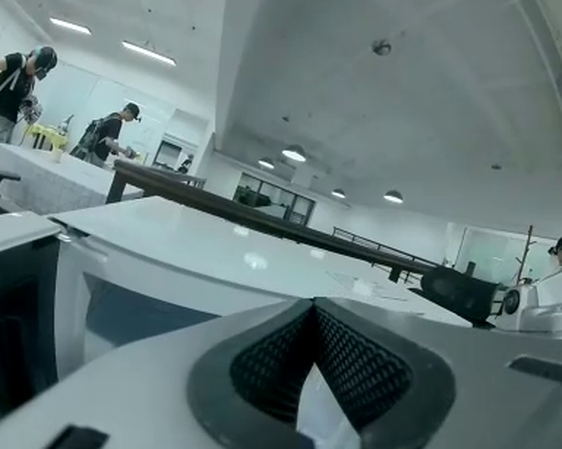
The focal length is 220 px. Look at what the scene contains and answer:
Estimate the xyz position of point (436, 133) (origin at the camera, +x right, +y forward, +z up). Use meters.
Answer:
(2.936, 3.353, 1.671)

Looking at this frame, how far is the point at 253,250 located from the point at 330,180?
638.5 cm

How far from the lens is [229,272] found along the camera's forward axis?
0.567 ft

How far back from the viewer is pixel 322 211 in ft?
22.067

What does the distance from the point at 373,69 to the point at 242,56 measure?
81.35 inches

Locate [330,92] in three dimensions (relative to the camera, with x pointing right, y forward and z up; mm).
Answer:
(836, 3427, 2328)

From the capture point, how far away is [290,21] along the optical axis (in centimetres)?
220.9

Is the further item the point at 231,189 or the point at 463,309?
the point at 231,189

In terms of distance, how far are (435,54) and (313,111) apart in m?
2.647

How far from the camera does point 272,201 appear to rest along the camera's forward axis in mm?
6667

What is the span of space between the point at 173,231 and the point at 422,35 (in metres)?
3.074

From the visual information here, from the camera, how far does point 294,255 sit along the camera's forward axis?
340 mm

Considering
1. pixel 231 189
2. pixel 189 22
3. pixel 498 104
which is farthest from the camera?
pixel 231 189

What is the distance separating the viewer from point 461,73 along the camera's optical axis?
1.869 meters

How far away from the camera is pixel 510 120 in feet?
6.789

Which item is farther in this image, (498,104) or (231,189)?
(231,189)

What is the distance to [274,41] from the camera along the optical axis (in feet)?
8.777

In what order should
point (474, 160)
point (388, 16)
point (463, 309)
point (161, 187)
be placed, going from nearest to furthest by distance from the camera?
point (463, 309) → point (161, 187) → point (388, 16) → point (474, 160)

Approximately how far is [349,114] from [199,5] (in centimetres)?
330.4

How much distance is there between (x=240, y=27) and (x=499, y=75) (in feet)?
9.795

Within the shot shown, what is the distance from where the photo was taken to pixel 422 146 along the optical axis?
3.950 m

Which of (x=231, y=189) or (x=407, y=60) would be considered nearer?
(x=407, y=60)

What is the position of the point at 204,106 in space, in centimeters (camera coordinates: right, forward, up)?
(-181.0, 453.5, 264.4)
